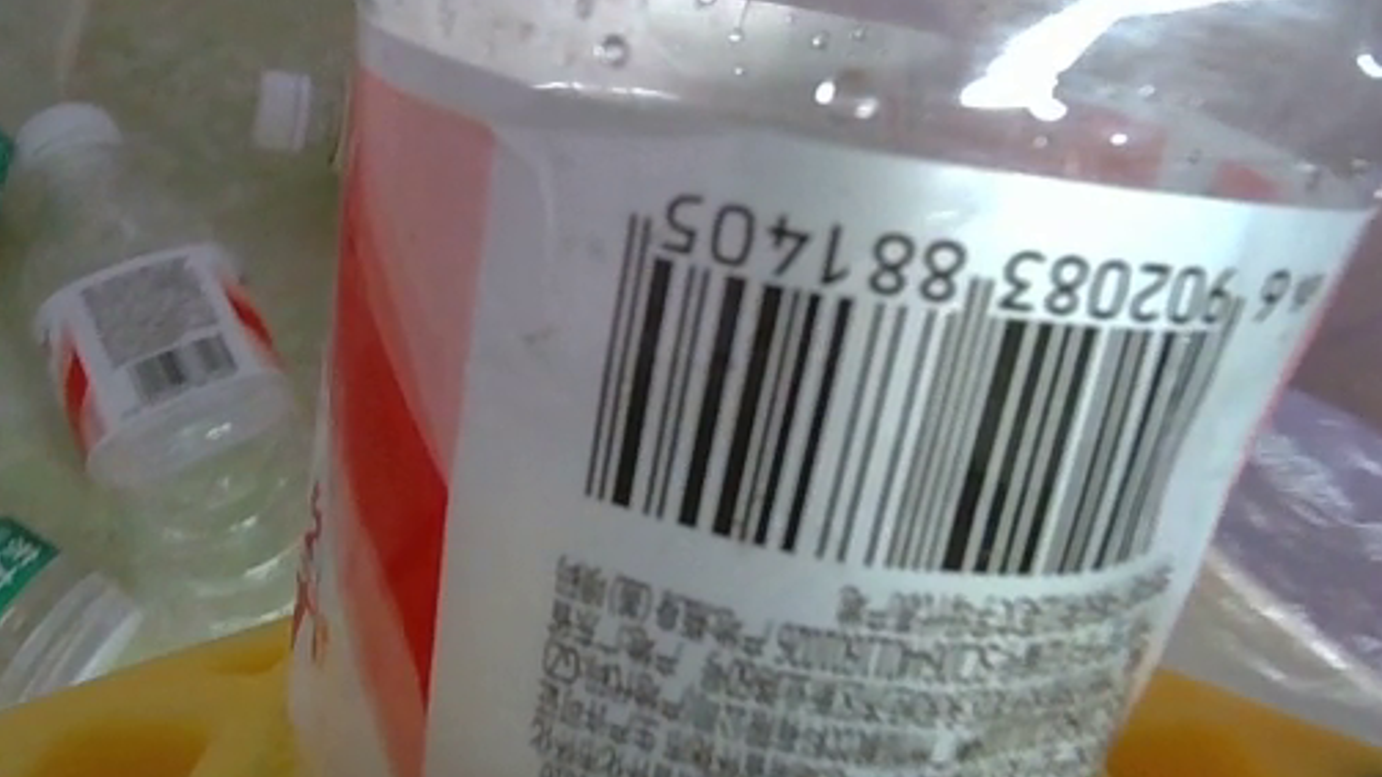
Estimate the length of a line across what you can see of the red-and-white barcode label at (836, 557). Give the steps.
Actual size ≈ 4.8 cm
Edges: (325, 467), (1174, 617)
Size in pixels = sqrt((1174 - 325)^2 + (617 - 467)^2) = 862 px
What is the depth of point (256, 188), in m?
0.424
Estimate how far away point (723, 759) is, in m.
0.052
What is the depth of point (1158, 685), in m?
0.073
